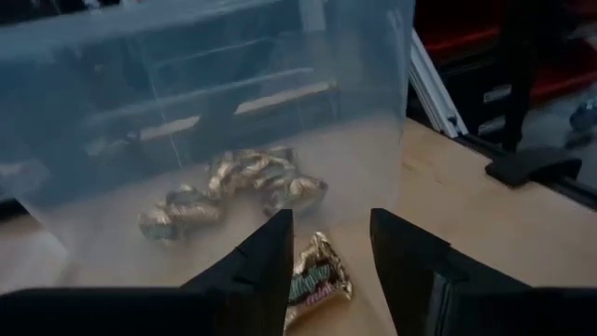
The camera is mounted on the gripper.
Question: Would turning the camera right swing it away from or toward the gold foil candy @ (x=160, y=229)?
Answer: Away from

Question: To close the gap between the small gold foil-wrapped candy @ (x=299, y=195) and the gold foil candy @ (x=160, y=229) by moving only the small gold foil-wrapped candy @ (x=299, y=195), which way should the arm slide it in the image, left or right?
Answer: Left

